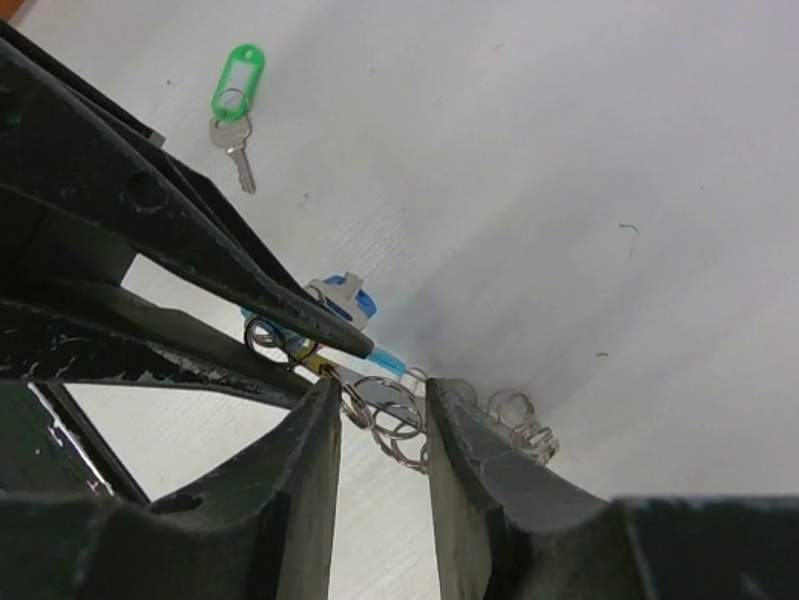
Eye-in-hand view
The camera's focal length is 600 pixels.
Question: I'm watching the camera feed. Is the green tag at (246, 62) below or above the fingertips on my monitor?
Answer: above

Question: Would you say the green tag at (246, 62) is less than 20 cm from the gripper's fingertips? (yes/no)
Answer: no

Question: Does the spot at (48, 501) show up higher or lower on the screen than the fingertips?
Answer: lower

